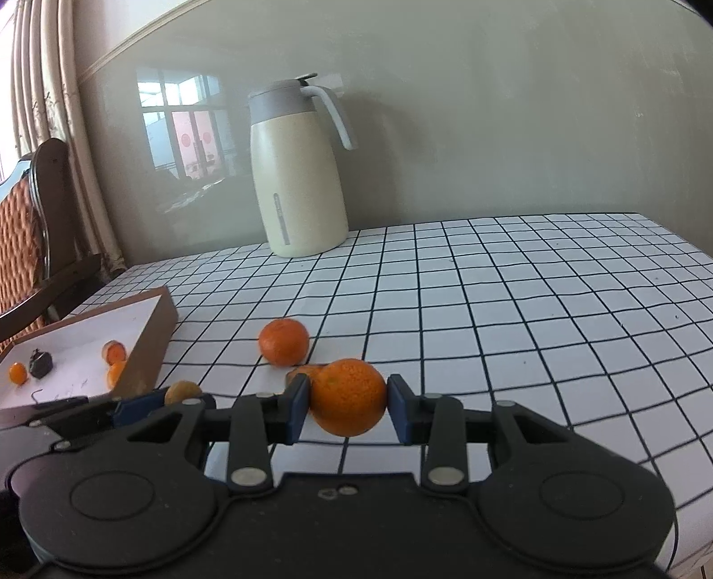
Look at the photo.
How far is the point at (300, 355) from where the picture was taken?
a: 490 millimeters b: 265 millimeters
b

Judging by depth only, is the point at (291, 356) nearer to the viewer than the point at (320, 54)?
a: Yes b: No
a

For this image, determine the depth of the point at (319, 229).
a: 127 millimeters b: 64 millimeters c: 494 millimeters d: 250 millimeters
c

